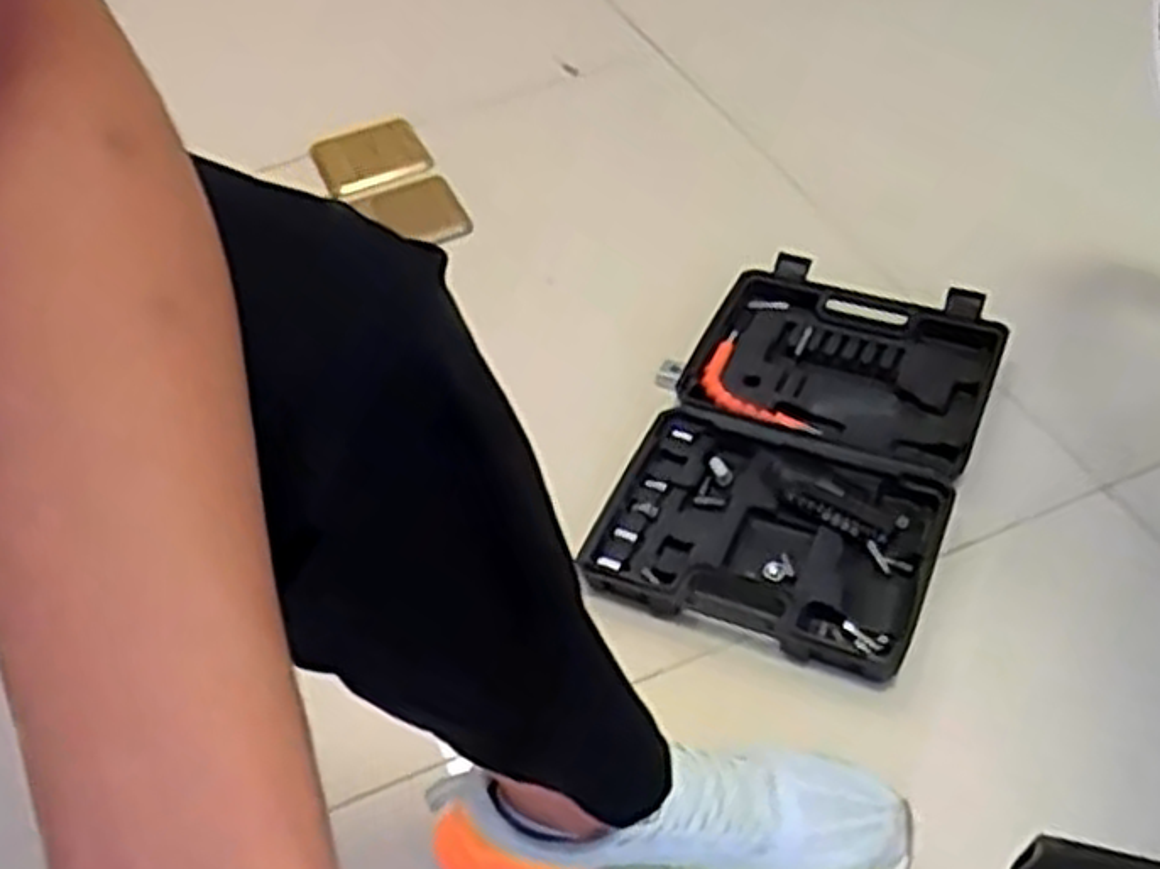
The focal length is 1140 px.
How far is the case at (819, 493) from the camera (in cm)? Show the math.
Opposite edges: (960, 287), (835, 667)
Real size ≈ 32.7 cm
Apparent size = sqrt((960 - 835)^2 + (667 - 287)^2) = 400 px
Distance from the camera = focal length * real size / apparent size = 1140 * 32.7 / 400 = 93.2 cm
